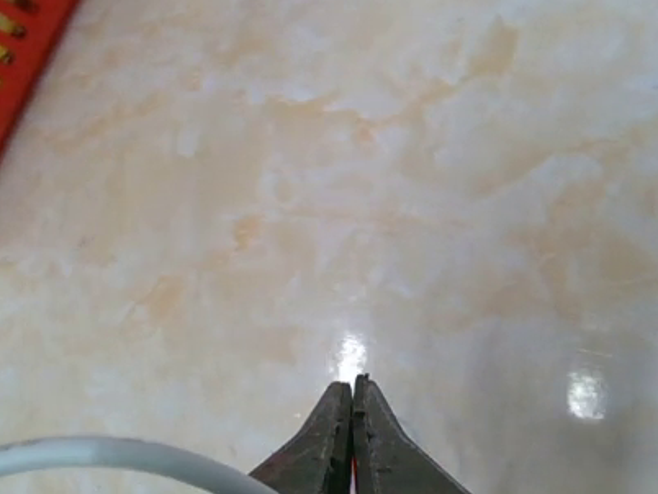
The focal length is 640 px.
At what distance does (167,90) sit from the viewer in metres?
0.296

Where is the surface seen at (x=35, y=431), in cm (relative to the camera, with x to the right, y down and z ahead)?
(-13.5, 8.5, 29.5)

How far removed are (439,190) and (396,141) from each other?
0.084 ft

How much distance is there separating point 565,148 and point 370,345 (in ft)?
0.289

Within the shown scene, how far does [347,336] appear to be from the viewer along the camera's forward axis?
21.9cm

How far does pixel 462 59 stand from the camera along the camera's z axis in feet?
0.723

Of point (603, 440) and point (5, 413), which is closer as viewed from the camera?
point (603, 440)

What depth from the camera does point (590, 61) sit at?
197 mm

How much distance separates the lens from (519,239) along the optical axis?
0.195 metres

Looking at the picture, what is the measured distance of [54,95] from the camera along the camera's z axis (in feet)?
1.117

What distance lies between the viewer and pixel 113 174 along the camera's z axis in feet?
0.994

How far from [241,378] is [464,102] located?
127 mm

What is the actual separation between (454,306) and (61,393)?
0.622 feet

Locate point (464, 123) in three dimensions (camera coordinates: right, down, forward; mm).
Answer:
(45, -41, 215)

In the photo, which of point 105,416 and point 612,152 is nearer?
point 612,152

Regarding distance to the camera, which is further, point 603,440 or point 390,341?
point 390,341

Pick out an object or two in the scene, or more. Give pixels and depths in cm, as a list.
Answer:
- table [387,252]: 21.9 cm

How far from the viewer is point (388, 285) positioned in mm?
216
